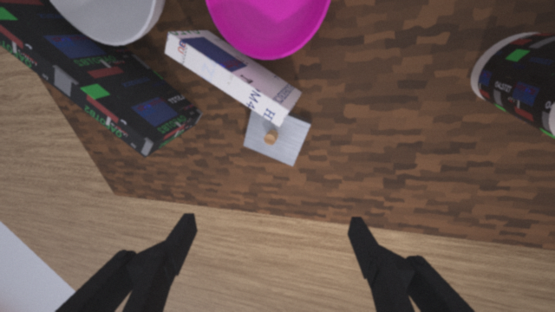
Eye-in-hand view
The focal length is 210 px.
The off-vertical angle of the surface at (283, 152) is 90°.
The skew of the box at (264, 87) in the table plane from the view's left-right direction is 29°.
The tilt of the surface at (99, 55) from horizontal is 90°.
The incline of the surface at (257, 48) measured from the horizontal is 53°.
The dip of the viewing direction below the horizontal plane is 55°.
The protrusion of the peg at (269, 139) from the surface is 15 millimetres.
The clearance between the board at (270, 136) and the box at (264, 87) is 9 millimetres.
